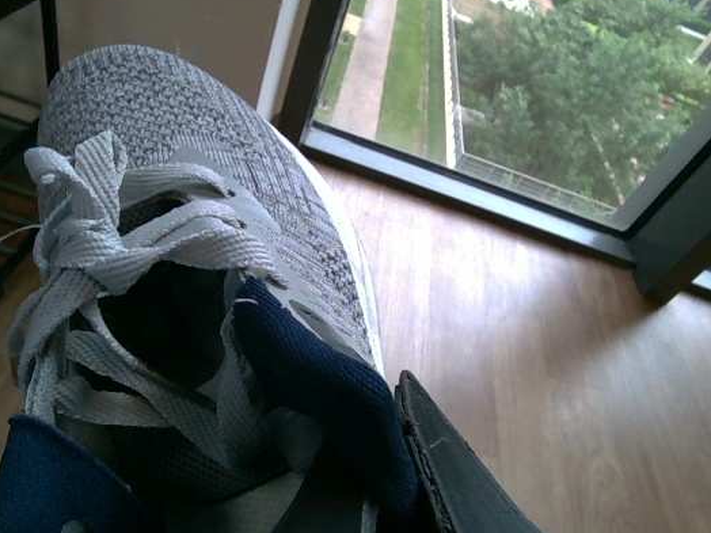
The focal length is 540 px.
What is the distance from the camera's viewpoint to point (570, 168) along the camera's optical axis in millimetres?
1096

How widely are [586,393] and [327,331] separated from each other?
0.94 metres

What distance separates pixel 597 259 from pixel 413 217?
1.546 ft

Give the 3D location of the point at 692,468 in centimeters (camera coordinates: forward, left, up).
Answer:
(87.9, -54.6, -32.8)

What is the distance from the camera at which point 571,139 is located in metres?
1.05

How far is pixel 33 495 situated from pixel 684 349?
1.27 meters

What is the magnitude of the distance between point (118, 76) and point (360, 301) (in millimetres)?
104

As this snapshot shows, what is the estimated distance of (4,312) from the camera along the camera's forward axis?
693mm

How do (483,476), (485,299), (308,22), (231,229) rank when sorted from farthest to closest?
(485,299) > (308,22) > (231,229) > (483,476)

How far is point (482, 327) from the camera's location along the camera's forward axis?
0.93 m

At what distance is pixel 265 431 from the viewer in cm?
9.4

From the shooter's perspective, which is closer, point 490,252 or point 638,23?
point 638,23

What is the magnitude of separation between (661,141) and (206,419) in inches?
44.82

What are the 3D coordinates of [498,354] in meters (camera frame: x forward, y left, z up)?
(0.900, -0.237, -0.146)

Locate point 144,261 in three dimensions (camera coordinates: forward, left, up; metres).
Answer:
(0.097, 0.038, 0.001)

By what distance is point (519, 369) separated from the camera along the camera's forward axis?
0.89 m

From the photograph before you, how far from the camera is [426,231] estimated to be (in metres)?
1.08

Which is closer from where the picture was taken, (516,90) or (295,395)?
(295,395)

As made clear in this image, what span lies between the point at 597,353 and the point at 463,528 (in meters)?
1.04

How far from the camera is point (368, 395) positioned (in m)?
0.07

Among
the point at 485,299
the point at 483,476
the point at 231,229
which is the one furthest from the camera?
the point at 485,299

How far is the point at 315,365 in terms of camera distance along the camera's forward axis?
72 mm

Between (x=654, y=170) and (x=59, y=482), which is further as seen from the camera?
(x=654, y=170)
